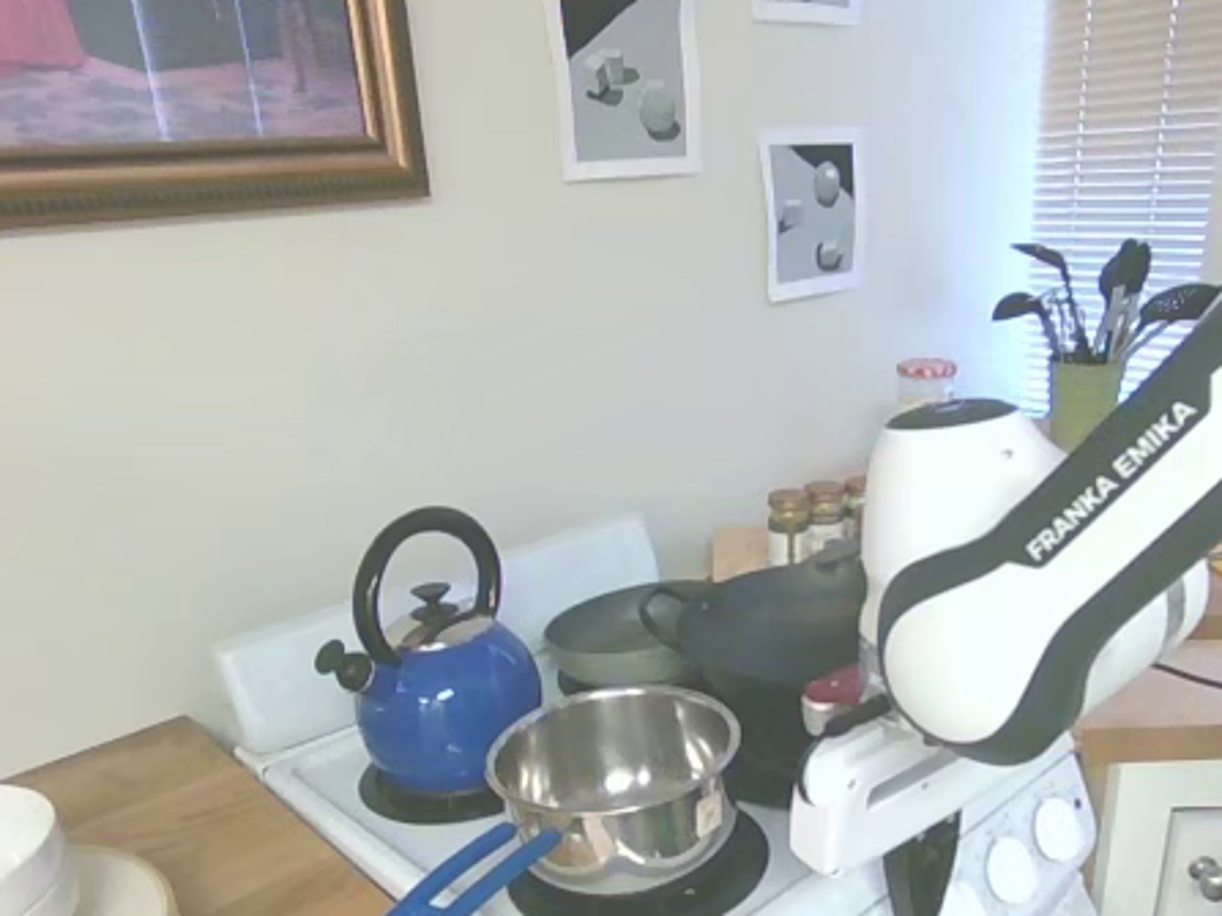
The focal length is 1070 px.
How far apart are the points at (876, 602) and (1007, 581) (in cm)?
16.4
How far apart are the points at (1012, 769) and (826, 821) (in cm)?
16.2
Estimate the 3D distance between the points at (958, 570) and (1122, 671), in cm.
9.3
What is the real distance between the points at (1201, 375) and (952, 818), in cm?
36.9
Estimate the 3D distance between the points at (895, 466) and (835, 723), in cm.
14.2
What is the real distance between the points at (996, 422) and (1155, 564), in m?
0.159
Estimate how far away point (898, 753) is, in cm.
60.2
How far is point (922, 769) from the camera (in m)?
0.627
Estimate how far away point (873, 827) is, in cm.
61.1
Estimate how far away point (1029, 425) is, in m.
0.540
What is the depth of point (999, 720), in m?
0.448
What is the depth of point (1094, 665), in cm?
44.0
